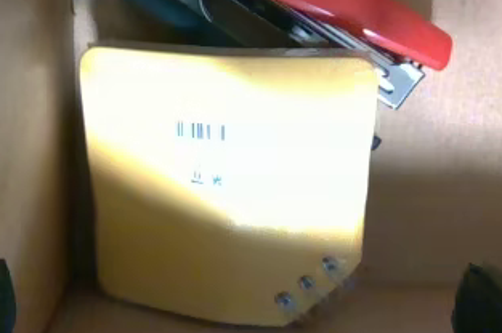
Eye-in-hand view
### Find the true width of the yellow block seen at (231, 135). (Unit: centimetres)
7.7 centimetres

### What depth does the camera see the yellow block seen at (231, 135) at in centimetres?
13.8 centimetres

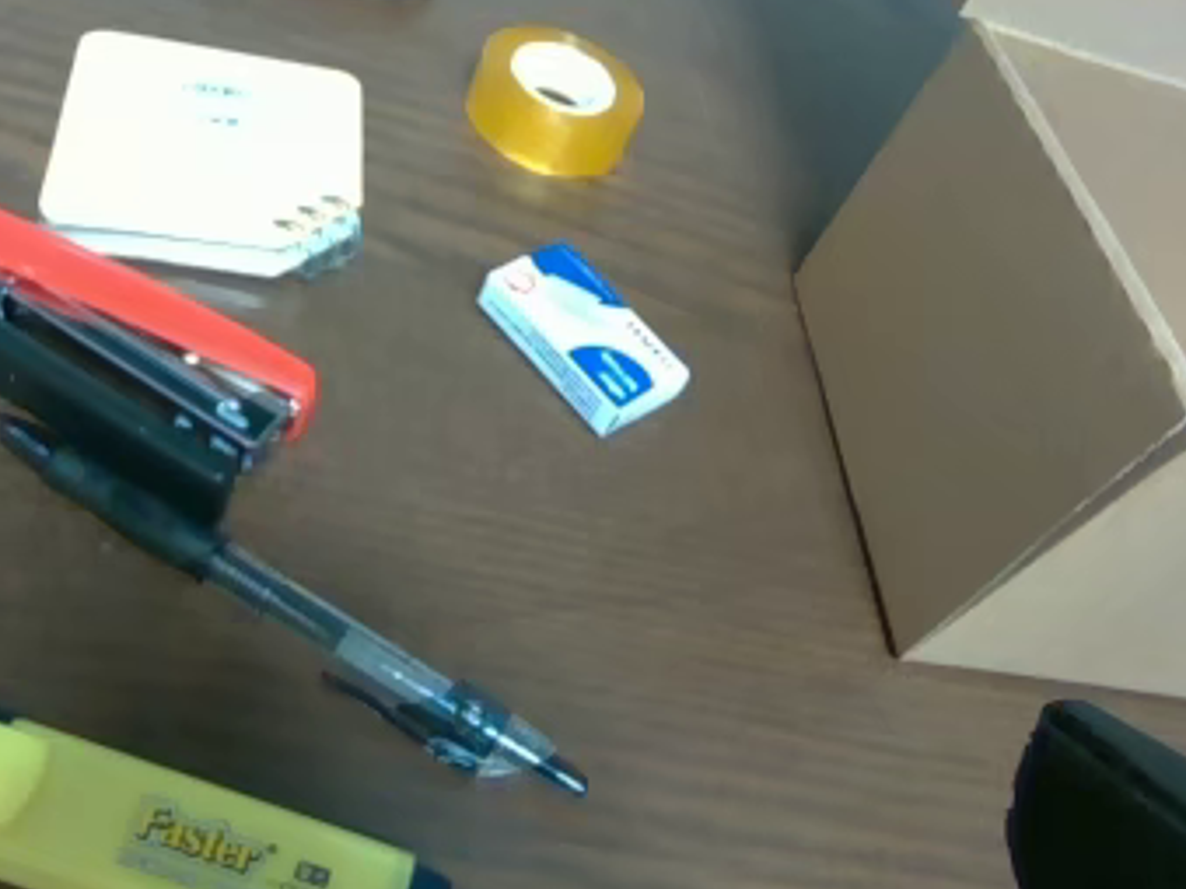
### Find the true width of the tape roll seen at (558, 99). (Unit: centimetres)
5.2 centimetres

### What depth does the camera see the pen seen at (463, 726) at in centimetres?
22.7 centimetres

